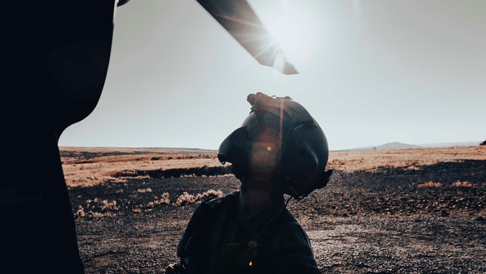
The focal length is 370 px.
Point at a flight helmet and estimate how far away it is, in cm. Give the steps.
Pixel: (279, 145)
Endpoints: (242, 125), (331, 174)
Size in the image = sqrt((331 - 242)^2 + (174 - 125)^2) = 102 px
Actual size ≈ 28.0 cm
Distance = focal length * actual size / size in the image = 370 * 28.0 / 102 = 101.6 cm
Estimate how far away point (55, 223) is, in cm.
76.1
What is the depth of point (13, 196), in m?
0.729
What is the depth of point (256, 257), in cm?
93.9
